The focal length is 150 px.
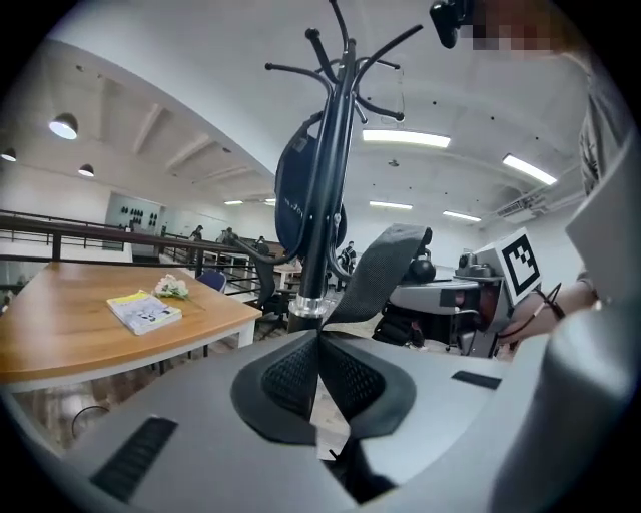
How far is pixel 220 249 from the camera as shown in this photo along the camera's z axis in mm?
1524

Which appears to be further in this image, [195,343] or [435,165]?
[435,165]

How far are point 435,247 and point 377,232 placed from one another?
2.059m

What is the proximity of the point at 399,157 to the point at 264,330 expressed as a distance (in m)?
4.061

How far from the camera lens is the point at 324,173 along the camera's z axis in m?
0.193

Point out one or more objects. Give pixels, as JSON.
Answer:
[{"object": "bag", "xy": [296, 190]}, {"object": "strap", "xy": [386, 264]}]

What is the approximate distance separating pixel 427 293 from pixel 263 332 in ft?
6.623

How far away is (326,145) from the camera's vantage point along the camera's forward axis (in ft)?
0.638

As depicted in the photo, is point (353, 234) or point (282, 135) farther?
point (353, 234)

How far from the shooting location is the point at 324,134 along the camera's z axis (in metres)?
0.197

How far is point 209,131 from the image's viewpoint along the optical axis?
3.580 feet

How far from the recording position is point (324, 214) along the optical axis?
192mm

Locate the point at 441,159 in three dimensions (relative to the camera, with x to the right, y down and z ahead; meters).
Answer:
(2.590, -2.033, 2.315)

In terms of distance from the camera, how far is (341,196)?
0.648 feet

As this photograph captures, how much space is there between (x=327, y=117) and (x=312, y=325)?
1.052 feet

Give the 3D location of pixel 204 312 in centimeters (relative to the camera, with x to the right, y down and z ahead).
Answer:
(-46.8, 23.1, 52.0)

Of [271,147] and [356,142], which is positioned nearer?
[271,147]

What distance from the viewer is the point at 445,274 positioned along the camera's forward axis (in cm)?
415.7
